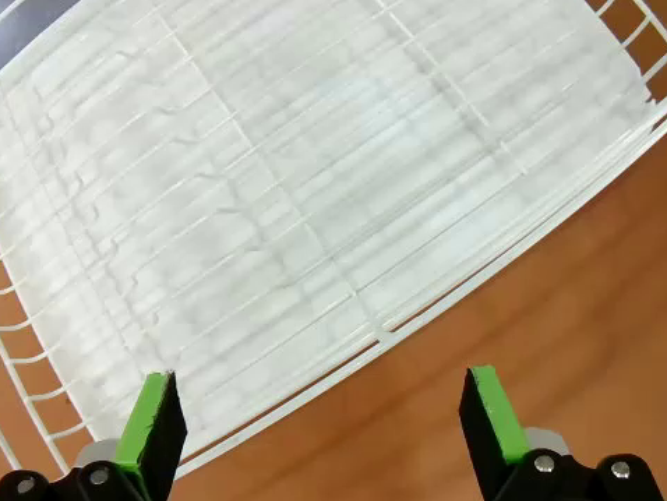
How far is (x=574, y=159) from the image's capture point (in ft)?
0.934

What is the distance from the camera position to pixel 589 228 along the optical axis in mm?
283

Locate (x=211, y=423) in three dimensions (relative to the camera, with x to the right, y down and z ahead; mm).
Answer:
(-73, 105, 290)

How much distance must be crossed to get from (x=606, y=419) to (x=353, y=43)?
0.286 meters

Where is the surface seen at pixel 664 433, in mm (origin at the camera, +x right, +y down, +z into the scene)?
(216, 119, 264)

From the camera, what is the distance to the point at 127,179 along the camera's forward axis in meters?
0.314

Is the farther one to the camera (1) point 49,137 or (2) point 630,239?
(1) point 49,137

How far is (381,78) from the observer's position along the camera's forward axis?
30.4 centimetres

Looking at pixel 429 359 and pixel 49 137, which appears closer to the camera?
pixel 429 359

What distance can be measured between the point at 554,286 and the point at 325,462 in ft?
0.562

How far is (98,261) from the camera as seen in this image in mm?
310

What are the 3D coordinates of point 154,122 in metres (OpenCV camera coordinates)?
(-0.119, -0.086, 0.316)

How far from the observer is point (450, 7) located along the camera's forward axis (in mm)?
305

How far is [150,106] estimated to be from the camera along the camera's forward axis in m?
0.318

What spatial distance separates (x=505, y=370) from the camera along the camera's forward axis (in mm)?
280

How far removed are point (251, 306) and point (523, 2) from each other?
0.270m

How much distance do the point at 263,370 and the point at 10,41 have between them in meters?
1.585

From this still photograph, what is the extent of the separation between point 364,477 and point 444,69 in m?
0.256

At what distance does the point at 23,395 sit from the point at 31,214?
5.04 inches

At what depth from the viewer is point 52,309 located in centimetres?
30.9

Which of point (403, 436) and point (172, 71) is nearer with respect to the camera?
point (403, 436)
